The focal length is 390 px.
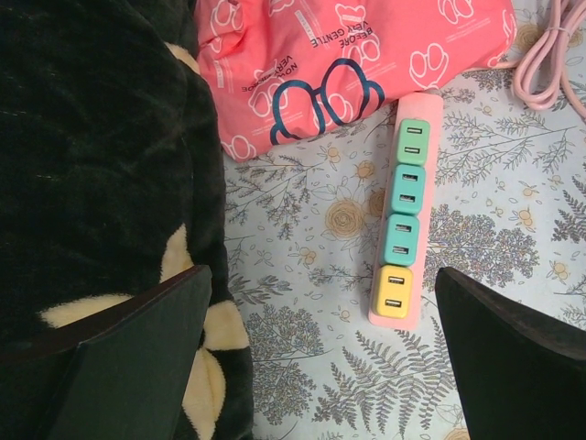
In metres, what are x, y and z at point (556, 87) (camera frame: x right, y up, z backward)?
(0.262, 0.132, -0.368)

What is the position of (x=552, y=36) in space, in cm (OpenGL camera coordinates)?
(26.7, 18.9, -38.0)

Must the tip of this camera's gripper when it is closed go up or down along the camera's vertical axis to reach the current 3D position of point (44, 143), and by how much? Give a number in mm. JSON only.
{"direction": "up", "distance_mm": 64}

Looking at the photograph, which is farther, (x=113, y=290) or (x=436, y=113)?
(x=436, y=113)

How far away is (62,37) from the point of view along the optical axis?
0.262m

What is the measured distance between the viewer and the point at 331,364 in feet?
1.191

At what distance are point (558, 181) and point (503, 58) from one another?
147 mm

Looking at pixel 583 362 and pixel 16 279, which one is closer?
pixel 583 362

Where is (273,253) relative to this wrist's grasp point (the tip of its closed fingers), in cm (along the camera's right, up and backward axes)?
(-3.0, -1.3, -24.4)

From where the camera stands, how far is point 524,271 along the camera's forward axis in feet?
1.175

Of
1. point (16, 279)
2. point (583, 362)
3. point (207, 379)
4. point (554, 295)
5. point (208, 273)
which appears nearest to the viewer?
point (583, 362)

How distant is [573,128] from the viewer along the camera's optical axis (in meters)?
0.382

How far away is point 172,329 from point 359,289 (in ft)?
0.913

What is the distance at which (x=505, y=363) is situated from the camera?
0.287 ft

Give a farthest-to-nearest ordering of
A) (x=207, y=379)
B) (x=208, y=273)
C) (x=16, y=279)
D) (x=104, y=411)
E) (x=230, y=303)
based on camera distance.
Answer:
1. (x=230, y=303)
2. (x=207, y=379)
3. (x=16, y=279)
4. (x=208, y=273)
5. (x=104, y=411)

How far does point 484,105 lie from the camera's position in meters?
0.399

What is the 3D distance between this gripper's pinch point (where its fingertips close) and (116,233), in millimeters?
156

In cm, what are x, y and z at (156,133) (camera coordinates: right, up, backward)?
(-9.7, 6.2, -29.2)

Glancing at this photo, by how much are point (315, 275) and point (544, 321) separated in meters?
0.299

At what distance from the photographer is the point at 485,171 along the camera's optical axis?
15.10 inches

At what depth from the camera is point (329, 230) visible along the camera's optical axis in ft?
1.281

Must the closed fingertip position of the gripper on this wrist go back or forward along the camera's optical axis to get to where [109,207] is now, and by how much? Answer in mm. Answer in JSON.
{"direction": "forward", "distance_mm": 102}

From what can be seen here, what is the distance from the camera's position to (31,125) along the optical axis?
0.240 m

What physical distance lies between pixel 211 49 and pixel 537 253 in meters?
0.371

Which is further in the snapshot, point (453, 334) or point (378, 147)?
point (378, 147)

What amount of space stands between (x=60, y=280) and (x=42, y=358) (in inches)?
6.90

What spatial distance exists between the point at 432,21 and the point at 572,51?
18.1 centimetres
